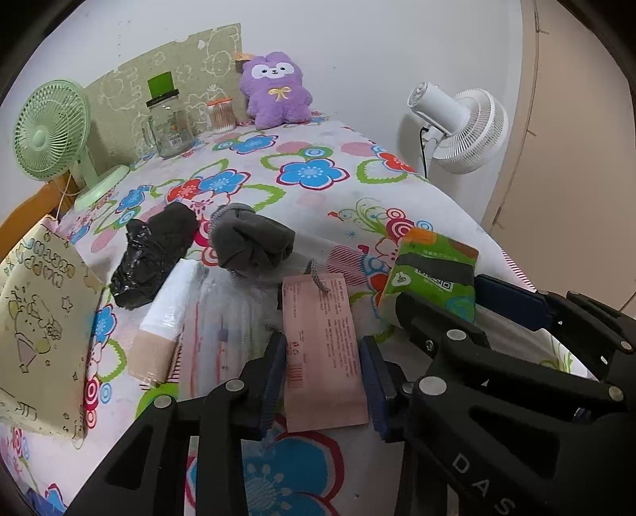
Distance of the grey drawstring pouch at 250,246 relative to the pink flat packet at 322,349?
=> 7.3 centimetres
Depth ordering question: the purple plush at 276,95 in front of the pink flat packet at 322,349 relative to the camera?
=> No
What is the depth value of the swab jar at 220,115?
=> 41.7 centimetres
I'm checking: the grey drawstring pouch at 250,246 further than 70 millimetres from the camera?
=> Yes
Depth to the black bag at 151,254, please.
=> 15.4 centimetres
